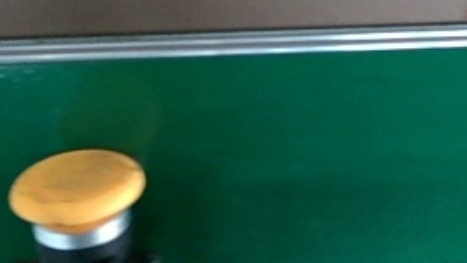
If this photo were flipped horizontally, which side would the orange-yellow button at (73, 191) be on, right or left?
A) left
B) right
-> B
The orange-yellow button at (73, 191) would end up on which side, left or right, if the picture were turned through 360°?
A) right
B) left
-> B
